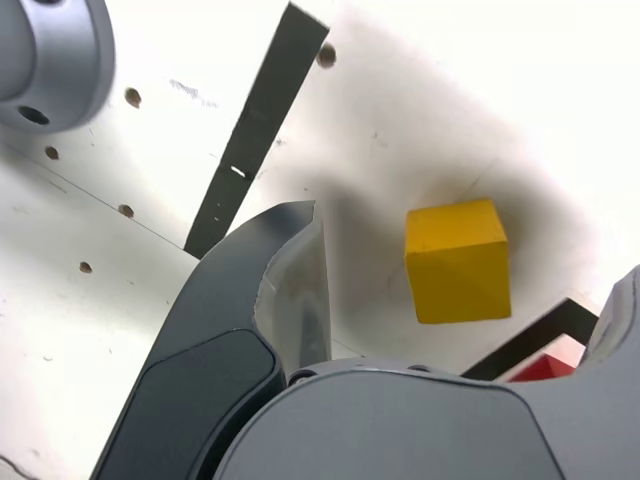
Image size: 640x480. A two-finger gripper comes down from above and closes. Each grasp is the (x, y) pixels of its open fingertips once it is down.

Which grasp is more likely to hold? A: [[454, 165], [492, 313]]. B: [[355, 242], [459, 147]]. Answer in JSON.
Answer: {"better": "A", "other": "slips"}

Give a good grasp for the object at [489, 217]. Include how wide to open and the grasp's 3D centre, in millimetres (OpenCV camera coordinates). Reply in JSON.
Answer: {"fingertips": [[388, 257], [523, 240]], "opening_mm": 62, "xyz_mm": [66, 4, 189]}

